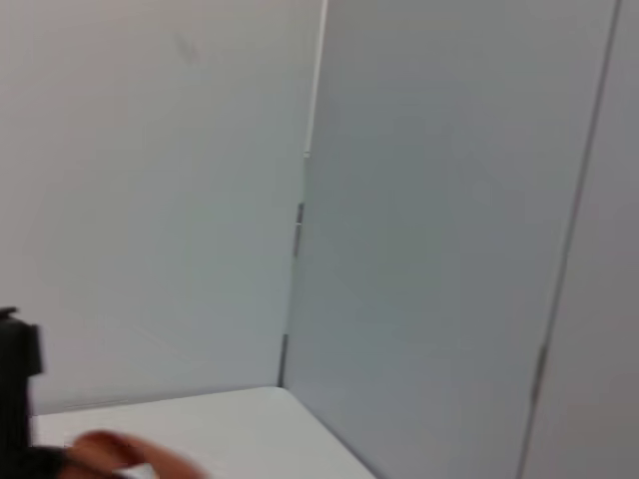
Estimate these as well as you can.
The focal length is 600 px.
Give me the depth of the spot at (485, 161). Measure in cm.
52.0 cm
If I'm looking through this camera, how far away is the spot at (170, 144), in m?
0.689 m
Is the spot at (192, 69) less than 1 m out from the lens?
yes
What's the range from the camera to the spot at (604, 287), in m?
0.423 m
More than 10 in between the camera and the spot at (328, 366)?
yes
